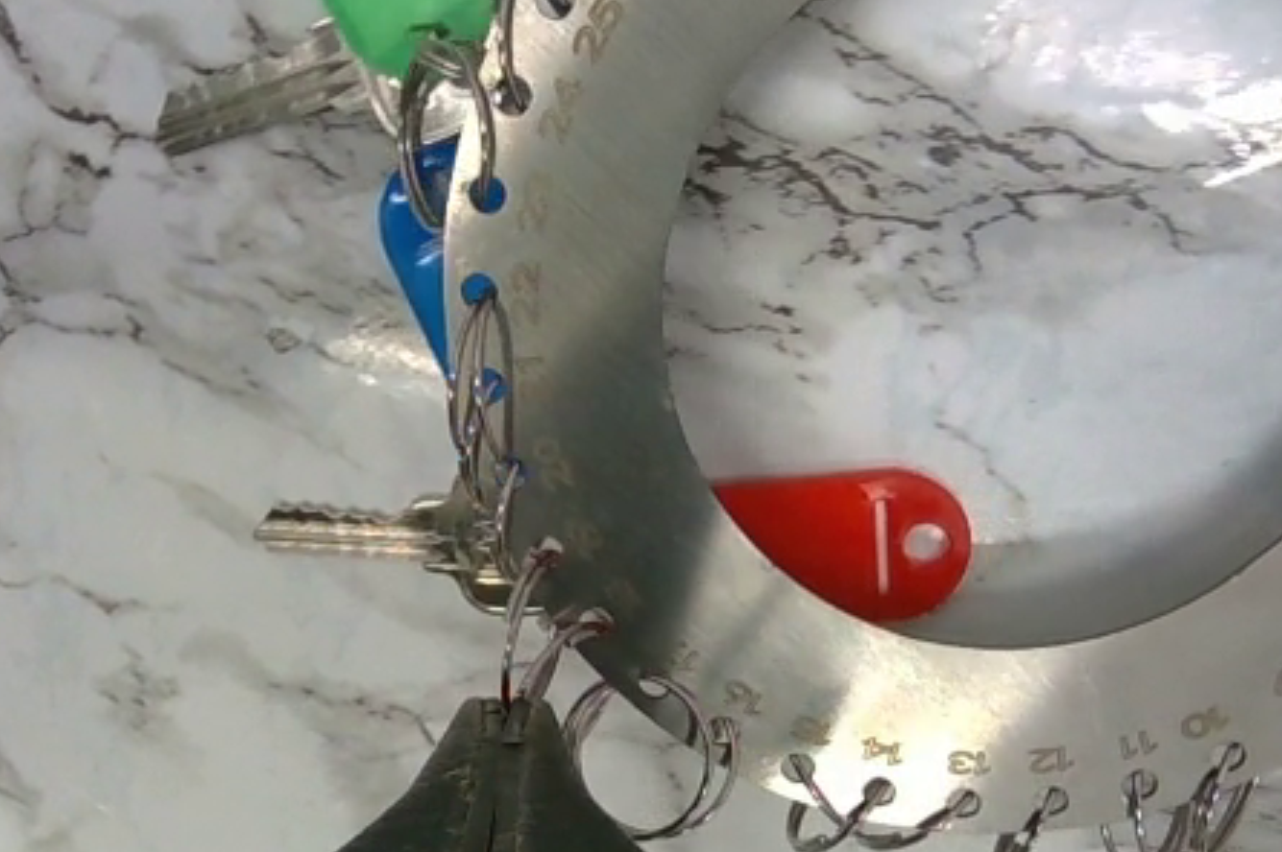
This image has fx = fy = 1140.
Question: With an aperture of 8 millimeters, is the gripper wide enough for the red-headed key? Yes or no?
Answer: No

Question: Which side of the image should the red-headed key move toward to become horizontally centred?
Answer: left

